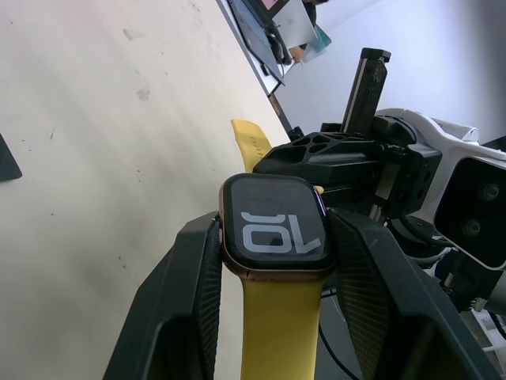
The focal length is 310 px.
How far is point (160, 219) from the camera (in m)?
0.196
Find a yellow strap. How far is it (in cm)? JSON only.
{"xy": [281, 310], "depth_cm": 8.9}
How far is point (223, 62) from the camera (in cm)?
43.8
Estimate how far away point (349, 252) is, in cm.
8.1
